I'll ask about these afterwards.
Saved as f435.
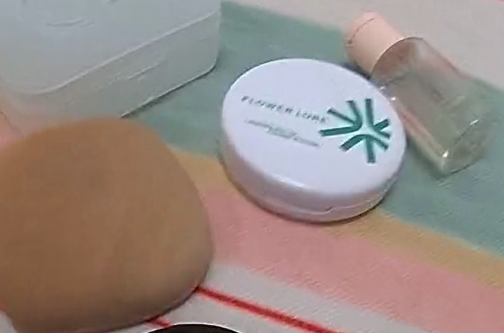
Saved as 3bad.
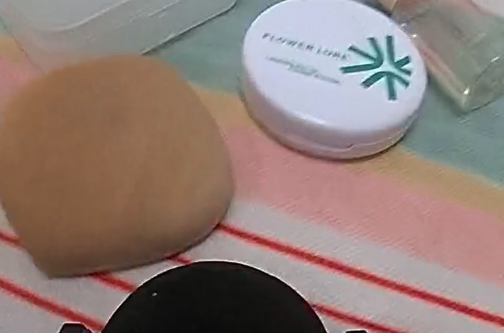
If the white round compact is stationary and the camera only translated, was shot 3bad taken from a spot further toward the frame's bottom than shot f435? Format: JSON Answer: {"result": "yes"}
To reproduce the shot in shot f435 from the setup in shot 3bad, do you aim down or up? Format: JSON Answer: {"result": "up"}
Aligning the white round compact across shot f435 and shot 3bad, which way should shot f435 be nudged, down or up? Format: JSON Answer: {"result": "up"}
